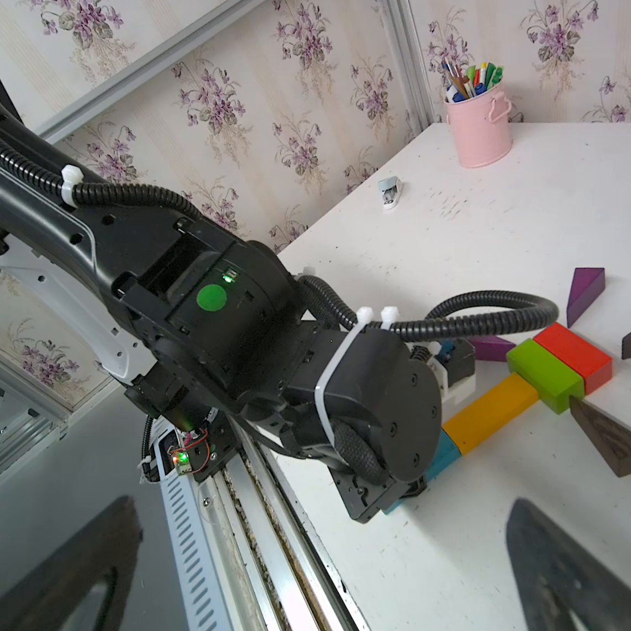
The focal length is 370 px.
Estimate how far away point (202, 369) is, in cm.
19.6
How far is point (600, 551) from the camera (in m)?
0.269
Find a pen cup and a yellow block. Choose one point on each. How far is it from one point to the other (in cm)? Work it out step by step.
Pen cup: pixel (478, 116), depth ~ 62.9 cm
Yellow block: pixel (481, 418), depth ~ 35.8 cm
Offset in the image plane ~ 41.5 cm
Depth offset = 62.9 - 35.8 = 27.1 cm
Distance = sqrt(offset in the image plane**2 + depth offset**2) = sqrt(41.5**2 + 27.1**2) = 49.6 cm
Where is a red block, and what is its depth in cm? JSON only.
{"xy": [559, 340], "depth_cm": 35.8}
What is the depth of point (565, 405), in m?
0.338
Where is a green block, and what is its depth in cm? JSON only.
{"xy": [559, 384], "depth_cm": 33.2}
